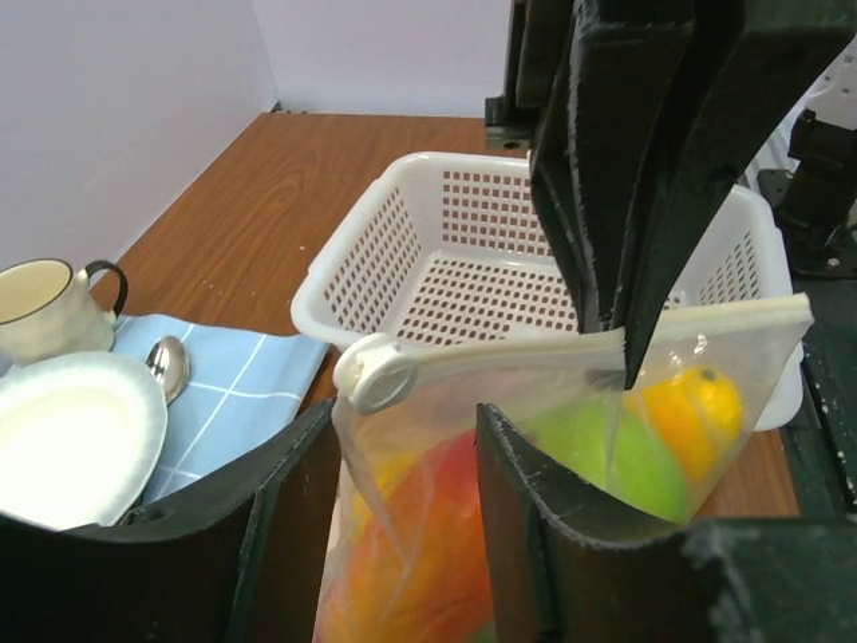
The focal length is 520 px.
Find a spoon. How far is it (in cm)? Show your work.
Position in the image: (168, 366)
Endpoints: (158, 341), (182, 389)
Size in the image = √((182 - 158)² + (389 - 341)²) = 54 px
Physical size ≈ 5.1 cm
Distance = focal length × physical size / size in the image = 520 × 5.1 / 54 = 49.1 cm
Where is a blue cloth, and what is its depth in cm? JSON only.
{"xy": [235, 403], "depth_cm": 46.0}
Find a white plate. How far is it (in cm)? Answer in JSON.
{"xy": [67, 434], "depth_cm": 43.0}
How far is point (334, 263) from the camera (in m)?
0.43
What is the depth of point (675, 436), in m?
0.22
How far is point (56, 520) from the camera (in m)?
0.37
